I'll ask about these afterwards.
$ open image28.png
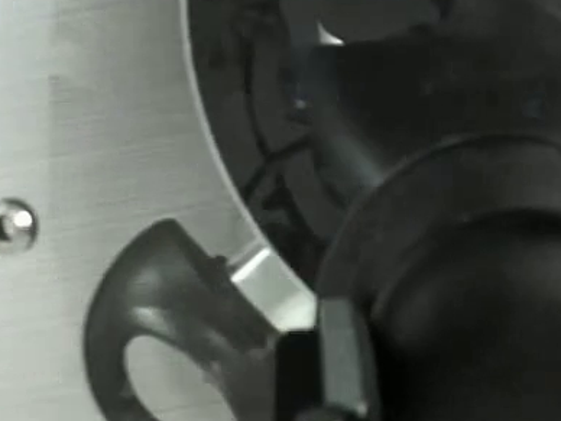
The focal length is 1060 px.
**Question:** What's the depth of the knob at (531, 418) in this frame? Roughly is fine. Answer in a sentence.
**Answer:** The photo places the knob at (531, 418) at a depth of 156 mm.

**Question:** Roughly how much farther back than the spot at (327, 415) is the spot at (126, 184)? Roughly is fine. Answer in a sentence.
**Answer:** The additional distance from the camera to the spot at (126, 184), beyond the spot at (327, 415), is 301 mm.

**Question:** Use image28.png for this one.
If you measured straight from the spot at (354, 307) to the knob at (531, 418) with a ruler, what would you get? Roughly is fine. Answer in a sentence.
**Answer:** The distance separating the spot at (354, 307) and the knob at (531, 418) is roughly 31 mm.

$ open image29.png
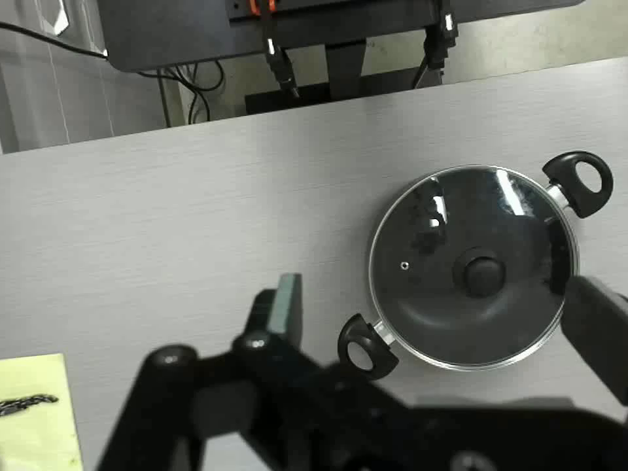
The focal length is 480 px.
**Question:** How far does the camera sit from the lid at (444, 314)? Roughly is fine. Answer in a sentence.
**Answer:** The camera is separated from the lid at (444, 314) by 597 mm.

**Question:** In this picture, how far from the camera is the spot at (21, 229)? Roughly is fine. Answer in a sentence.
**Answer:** From where the picture was taken, the spot at (21, 229) is about 740 mm away.

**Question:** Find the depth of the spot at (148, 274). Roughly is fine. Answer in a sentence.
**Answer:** In this image, the depth of the spot at (148, 274) is roughly 730 mm.

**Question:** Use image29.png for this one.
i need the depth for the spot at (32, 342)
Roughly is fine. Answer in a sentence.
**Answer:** The distance from the camera to the spot at (32, 342) comes out to 760 mm.

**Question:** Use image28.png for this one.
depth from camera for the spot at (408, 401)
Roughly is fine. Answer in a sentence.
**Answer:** The distance between the lens and the spot at (408, 401) is 159 mm.

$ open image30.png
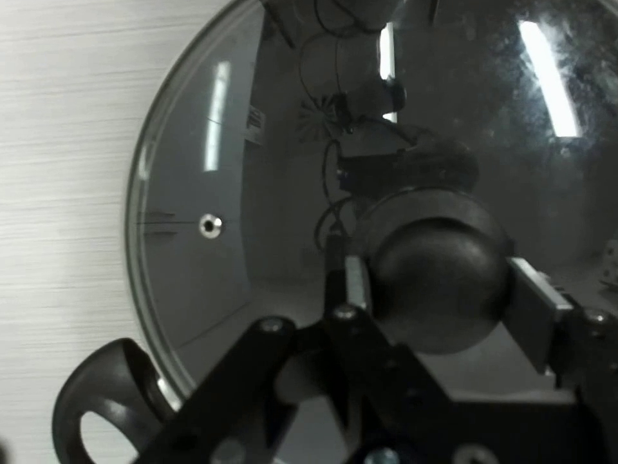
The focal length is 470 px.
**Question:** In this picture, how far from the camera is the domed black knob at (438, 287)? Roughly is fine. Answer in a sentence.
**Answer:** In camera coordinates, the domed black knob at (438, 287) has a depth of 151 mm.

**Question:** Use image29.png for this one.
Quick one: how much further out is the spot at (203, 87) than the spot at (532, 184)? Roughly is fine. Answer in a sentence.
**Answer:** The extra depth of the spot at (203, 87) over the spot at (532, 184) is 1173 mm.

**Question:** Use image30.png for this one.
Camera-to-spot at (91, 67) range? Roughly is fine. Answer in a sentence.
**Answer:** The camera sees the spot at (91, 67) at a depth of 326 mm.

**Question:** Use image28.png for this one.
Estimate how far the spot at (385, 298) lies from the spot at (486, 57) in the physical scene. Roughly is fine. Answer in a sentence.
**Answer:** In the real scene, the spot at (486, 57) and the spot at (385, 298) are separated by 72 mm, point to point.

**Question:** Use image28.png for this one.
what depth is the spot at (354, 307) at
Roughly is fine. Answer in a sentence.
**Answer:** The depth at the spot at (354, 307) is 161 mm.

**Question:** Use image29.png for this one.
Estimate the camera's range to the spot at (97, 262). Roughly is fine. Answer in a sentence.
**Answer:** The camera is separated from the spot at (97, 262) by 735 mm.

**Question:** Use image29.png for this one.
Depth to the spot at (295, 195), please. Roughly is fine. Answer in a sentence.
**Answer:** The camera sees the spot at (295, 195) at a depth of 696 mm.

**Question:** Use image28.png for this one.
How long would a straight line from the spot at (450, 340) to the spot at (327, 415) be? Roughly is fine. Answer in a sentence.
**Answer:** As the crow flies, the spot at (450, 340) to the spot at (327, 415) is 37 mm.

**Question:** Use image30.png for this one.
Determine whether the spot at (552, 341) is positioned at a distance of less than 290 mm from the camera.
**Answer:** Yes

